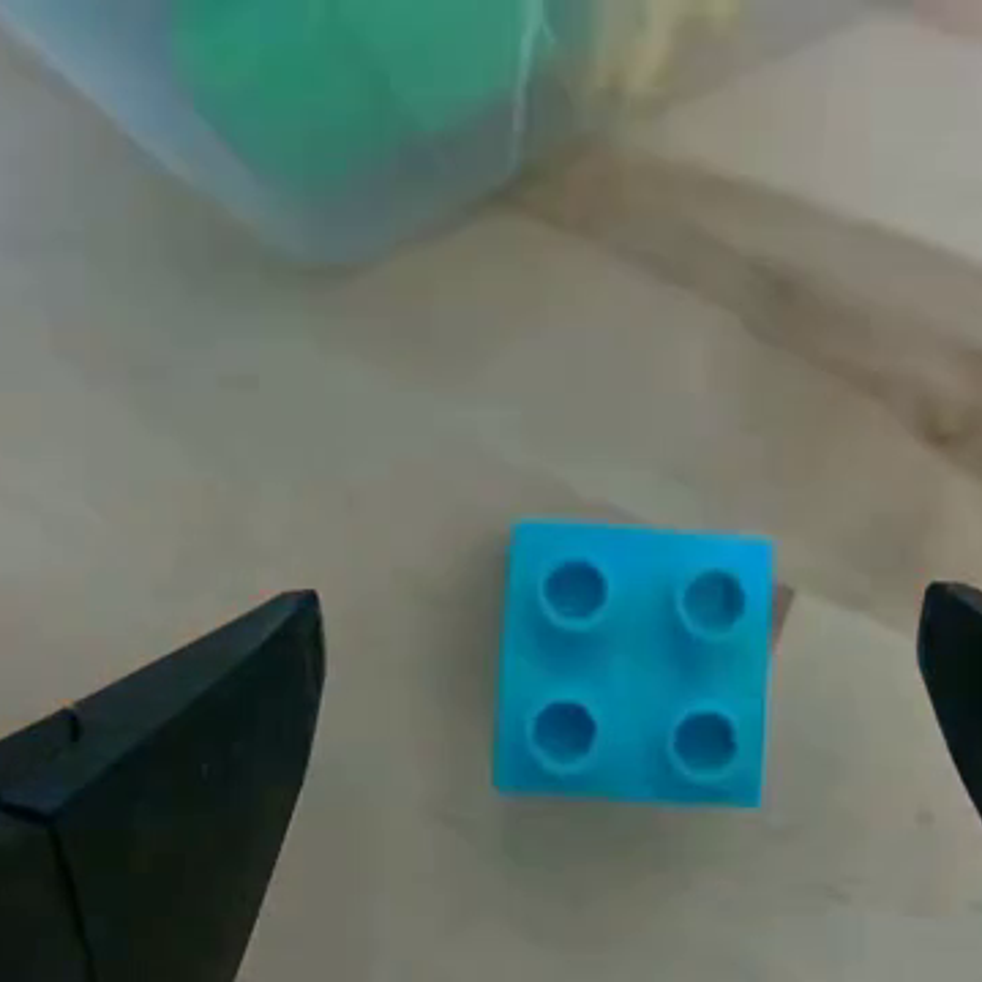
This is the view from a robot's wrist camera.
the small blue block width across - 3.2 centimeters
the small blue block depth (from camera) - 10.6 centimeters
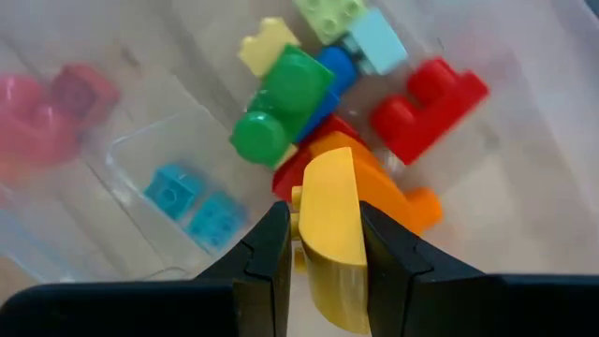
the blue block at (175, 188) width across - 3.4 centimeters
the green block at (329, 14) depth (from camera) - 17.9 centimeters
